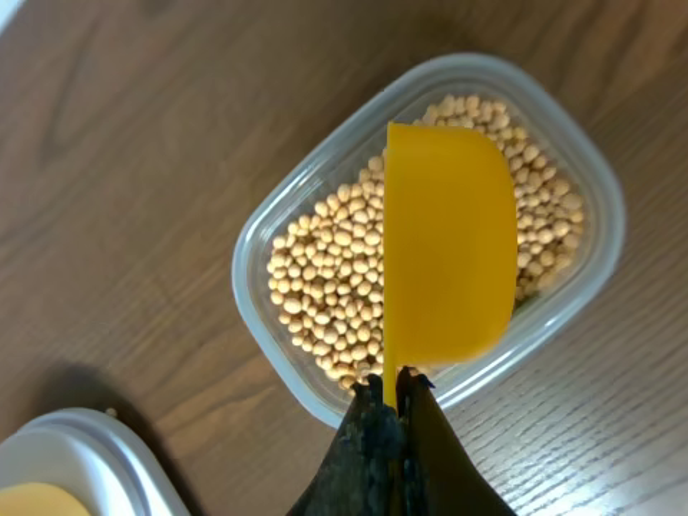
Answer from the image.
(1) Is the spot at pixel (684,166) in front of the spot at pixel (489,456), as seen from the camera? Yes or no?
Solution: Yes.
(2) how far apart the spot at pixel (635,343) and the spot at pixel (684,166)
[centimetres]
Solution: 9.0 centimetres.
(3) Camera-to-spot at pixel (234,37) range, in centimetres?
Solution: 30.4 centimetres.
(4) Camera distance of the spot at pixel (635,343), in centimetres?
Solution: 22.1 centimetres.
(5) Does the camera see the spot at pixel (574,455) from a shorter distance than the spot at pixel (241,344)? Yes or no?
Solution: Yes.
(6) Are the camera and the spot at pixel (404,424) less than 20 centimetres apart? Yes or no?
Solution: Yes.
